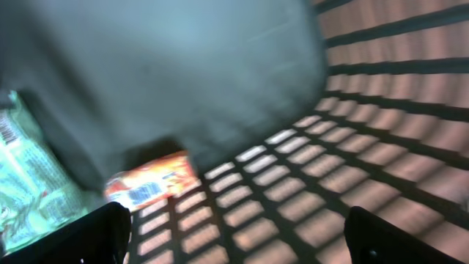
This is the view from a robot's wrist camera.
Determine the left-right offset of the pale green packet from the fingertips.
left 0.159 meters
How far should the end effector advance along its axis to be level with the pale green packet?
0.078 meters
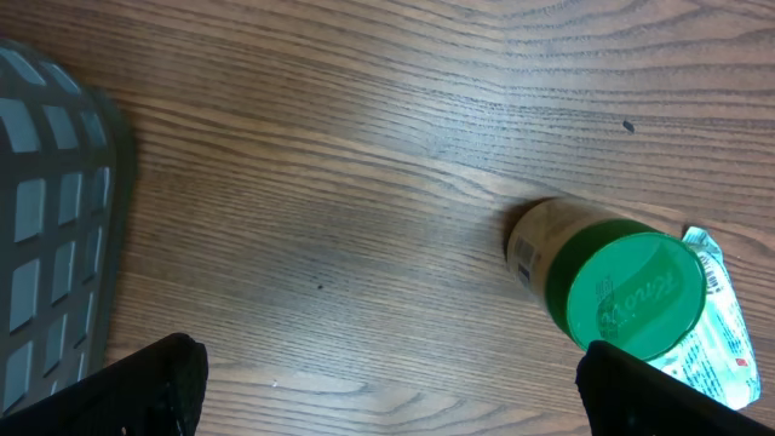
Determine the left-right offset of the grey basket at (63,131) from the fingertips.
left 0.131 meters
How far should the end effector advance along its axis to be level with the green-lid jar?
0.076 meters
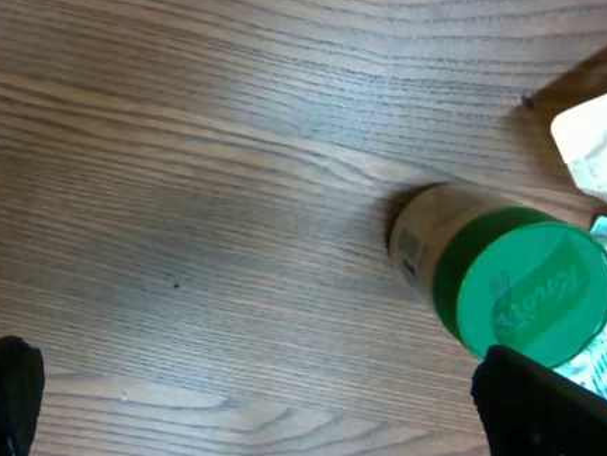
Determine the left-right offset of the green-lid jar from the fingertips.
right 0.101 meters
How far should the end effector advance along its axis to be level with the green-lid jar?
0.078 meters
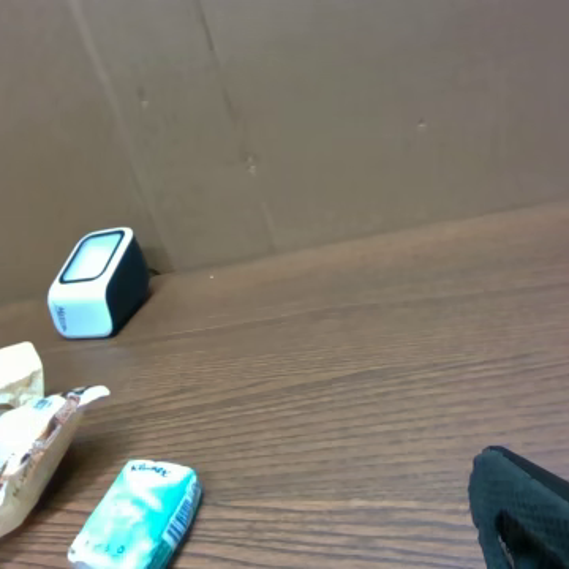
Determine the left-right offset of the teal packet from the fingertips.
left 0.054 meters
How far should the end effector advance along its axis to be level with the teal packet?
0.136 meters
